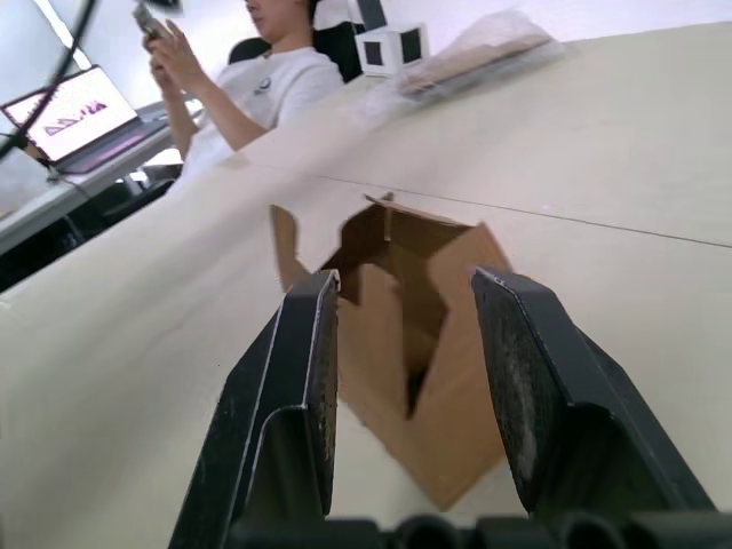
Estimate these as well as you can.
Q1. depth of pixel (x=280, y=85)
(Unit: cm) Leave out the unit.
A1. 109.9

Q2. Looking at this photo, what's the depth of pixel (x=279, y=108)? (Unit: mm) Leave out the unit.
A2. 1099

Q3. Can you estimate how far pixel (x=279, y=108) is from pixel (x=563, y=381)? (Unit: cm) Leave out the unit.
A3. 114.4

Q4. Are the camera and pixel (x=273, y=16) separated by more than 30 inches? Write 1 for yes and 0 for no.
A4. 1

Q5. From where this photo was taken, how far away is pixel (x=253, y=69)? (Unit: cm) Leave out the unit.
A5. 111.4

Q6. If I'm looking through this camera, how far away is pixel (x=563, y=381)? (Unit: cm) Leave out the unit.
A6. 6.1

